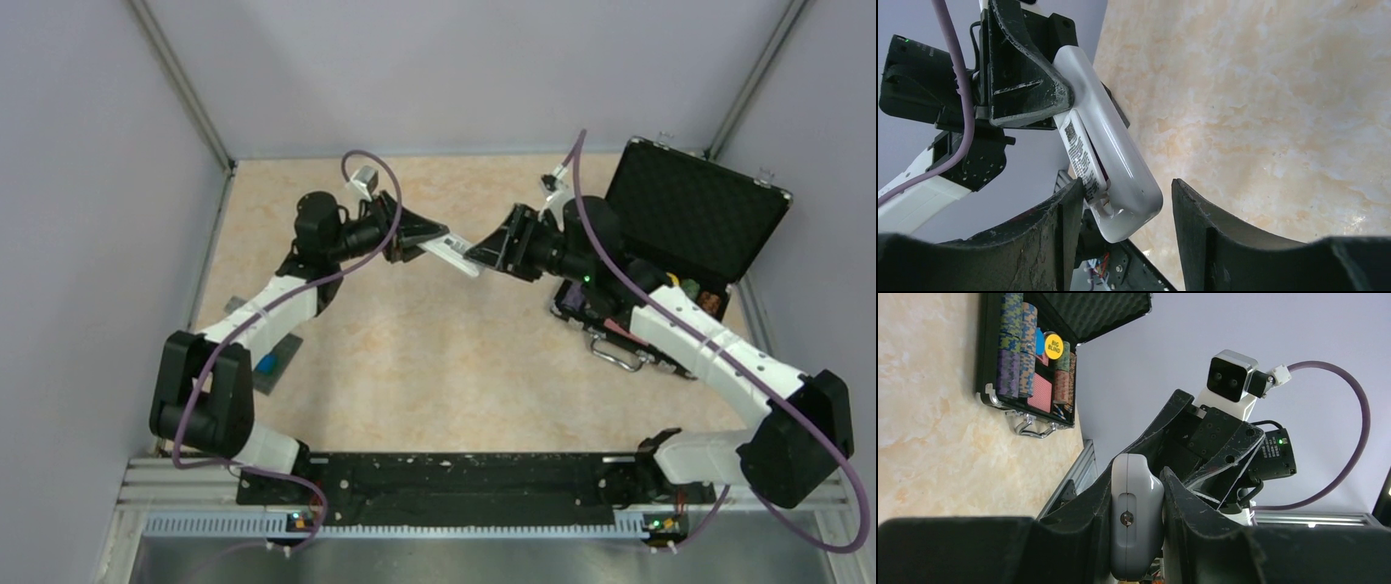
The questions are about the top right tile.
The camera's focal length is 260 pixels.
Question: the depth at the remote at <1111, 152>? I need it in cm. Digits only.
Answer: 14.2

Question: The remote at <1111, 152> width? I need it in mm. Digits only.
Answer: 41

